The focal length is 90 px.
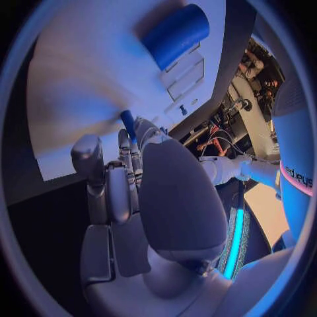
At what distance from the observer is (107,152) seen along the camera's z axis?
204 mm

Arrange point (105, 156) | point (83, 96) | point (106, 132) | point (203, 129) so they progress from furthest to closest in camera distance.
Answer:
point (203, 129) → point (105, 156) → point (106, 132) → point (83, 96)

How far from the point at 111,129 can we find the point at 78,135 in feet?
0.193

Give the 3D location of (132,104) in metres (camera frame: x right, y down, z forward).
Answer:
(-0.038, -0.068, 0.129)

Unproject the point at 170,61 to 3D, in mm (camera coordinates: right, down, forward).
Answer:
(14, -72, 63)

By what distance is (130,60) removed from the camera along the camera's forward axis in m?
0.071

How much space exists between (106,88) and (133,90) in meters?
0.038

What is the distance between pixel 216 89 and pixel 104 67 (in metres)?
0.330

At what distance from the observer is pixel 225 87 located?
249 mm

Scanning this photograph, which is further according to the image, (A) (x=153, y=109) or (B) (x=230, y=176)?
(B) (x=230, y=176)

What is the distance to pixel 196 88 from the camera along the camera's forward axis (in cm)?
17.1

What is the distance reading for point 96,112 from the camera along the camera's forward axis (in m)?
0.098

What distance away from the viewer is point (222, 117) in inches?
20.01

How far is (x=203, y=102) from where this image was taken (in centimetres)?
27.6

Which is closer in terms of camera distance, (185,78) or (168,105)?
(185,78)

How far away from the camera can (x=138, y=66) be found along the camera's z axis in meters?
0.081

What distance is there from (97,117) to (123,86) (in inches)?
2.05
